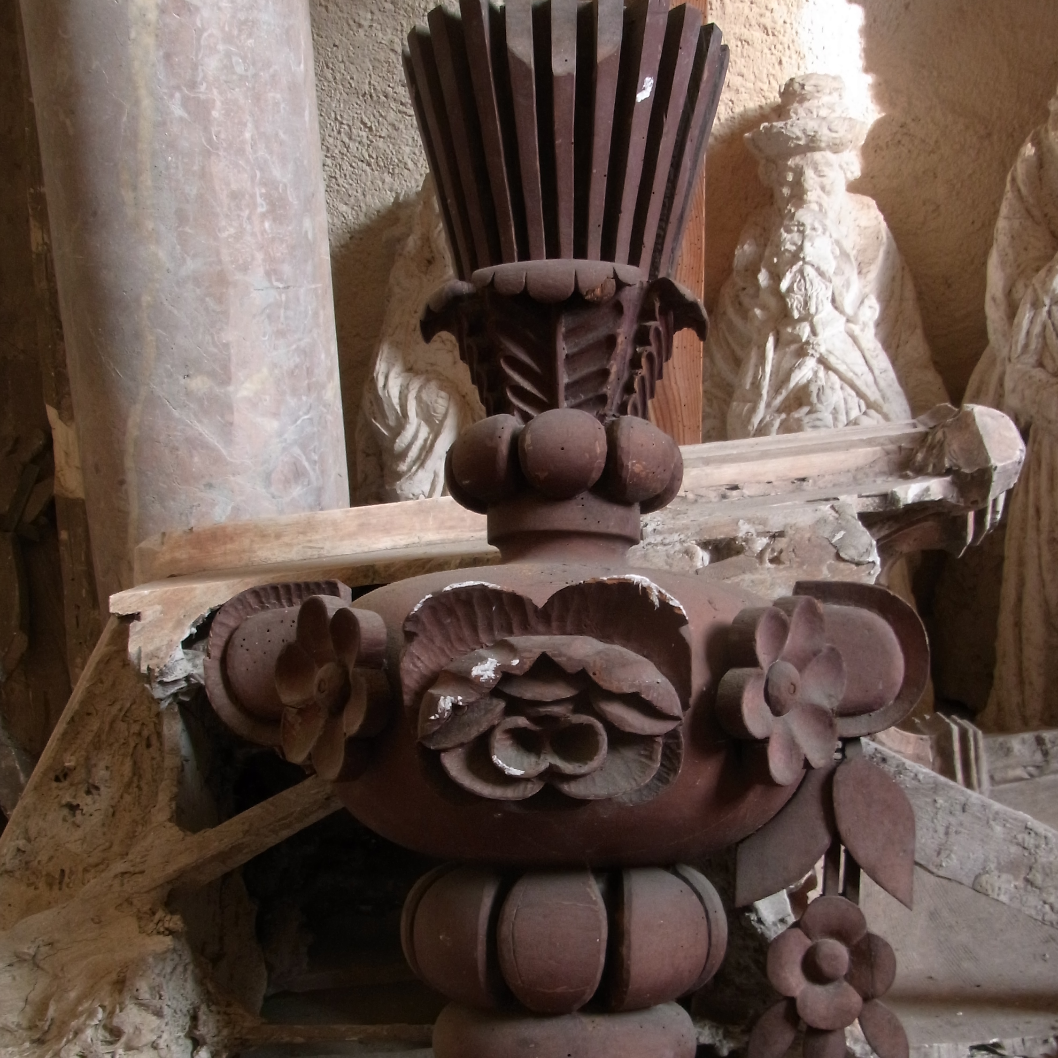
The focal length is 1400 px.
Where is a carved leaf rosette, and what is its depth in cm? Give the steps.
Position in the image: (549, 691)
Endpoints: (403, 684), (689, 694)
Size in the image = √((689 - 403)² + (694 - 684)²) = 286 px
Real size ≈ 18.8 cm
Depth = focal length × real size / size in the image = 1400 × 18.8 / 286 = 92.0 cm
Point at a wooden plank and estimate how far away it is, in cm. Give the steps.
Position in the image: (457, 537)
Endpoints: (113, 602), (1022, 446)
Size in the image = √((1022 - 113)² + (602 - 446)²) = 922 px
Real size ≈ 92.7 cm
Depth = focal length × real size / size in the image = 1400 × 92.7 / 922 = 140.8 cm
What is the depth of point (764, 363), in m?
2.18
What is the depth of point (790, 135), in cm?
216.6
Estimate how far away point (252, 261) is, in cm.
178.6
